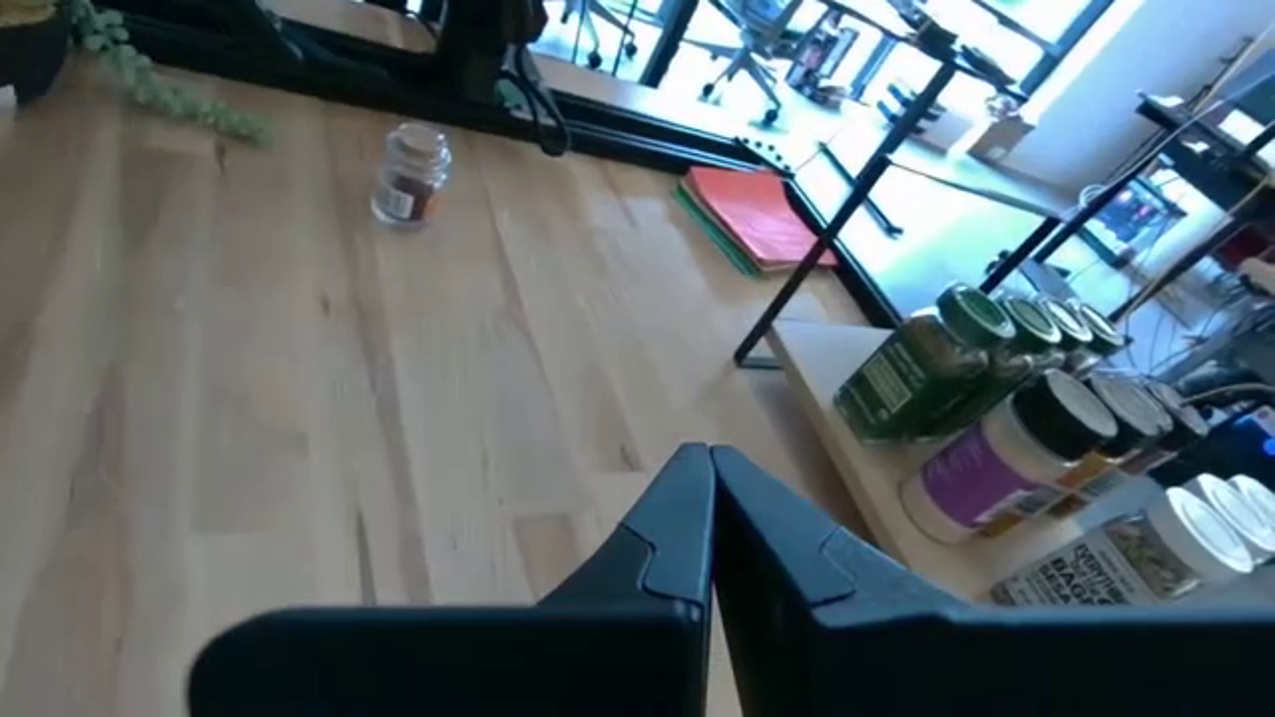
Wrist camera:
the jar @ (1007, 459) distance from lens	33.7cm
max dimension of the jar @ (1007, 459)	11.7cm
